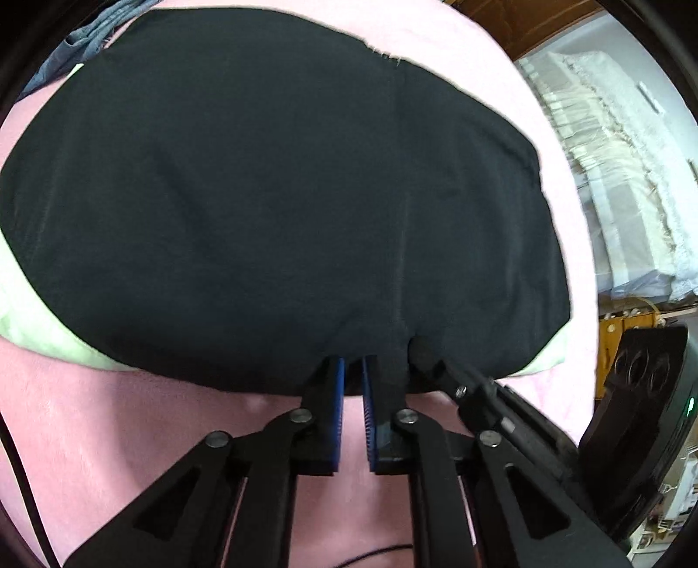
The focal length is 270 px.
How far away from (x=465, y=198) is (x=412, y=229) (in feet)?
0.223

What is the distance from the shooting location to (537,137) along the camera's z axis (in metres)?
0.390

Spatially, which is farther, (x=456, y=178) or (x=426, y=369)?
(x=456, y=178)

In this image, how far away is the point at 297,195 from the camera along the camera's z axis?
0.458 ft

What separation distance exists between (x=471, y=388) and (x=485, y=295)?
87mm

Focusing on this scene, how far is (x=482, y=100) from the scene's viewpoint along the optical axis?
299 millimetres

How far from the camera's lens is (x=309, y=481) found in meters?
0.122

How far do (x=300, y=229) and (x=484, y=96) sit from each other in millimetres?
421

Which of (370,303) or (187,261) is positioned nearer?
(187,261)

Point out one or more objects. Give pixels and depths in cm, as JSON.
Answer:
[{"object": "large black garment", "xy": [278, 209], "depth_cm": 13.6}]

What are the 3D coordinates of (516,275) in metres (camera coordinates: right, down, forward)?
(0.149, -0.019, 0.206)

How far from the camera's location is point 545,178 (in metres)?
0.336

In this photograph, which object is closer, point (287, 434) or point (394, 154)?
point (287, 434)

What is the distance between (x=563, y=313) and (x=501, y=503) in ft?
0.995

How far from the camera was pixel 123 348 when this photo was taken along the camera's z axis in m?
0.097

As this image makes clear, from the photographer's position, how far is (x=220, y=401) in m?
0.113

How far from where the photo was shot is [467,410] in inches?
4.96

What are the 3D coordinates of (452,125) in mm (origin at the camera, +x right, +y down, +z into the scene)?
(94, -156, 195)
